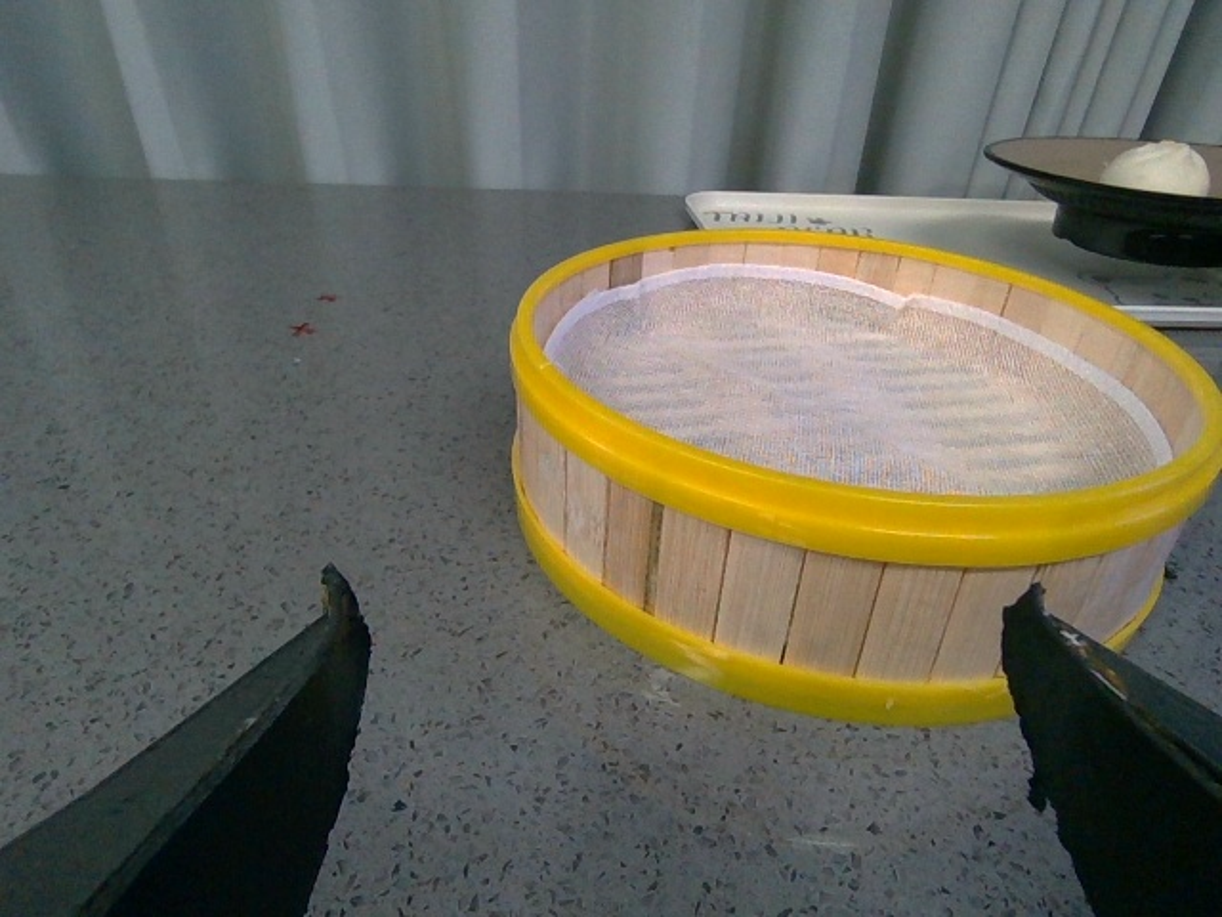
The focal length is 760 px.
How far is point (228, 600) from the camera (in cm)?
22.4
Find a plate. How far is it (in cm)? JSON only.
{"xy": [1127, 234], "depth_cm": 46.2}
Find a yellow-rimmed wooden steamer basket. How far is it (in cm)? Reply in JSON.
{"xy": [833, 600], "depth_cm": 17.7}
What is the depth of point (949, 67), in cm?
65.1
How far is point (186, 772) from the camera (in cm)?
6.8
